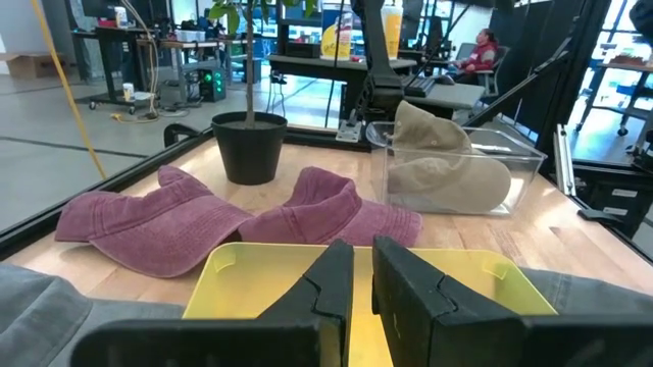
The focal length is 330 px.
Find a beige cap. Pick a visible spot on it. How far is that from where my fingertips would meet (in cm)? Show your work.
Where the fingertips would meet: at (359, 244), depth ≈ 11.0 cm
Beige cap: at (459, 181), depth ≈ 48.2 cm
Ahead = object depth - fingertip depth = 48.2 - 11.0 = 37.2 cm
Right of the fingertips ≈ 18.0 cm
Down from the fingertips ≈ -2.7 cm
Distance = sqrt(ahead^2 + right^2 + down^2) = sqrt(37.2^2 + 18.0^2 + (-2.7)^2) = 41.4 cm
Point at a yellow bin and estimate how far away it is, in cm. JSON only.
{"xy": [252, 271], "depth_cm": 29.6}
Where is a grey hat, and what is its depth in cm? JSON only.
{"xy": [48, 315], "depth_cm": 21.9}
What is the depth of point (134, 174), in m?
0.536
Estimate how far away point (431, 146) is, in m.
0.492
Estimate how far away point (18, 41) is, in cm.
453.2
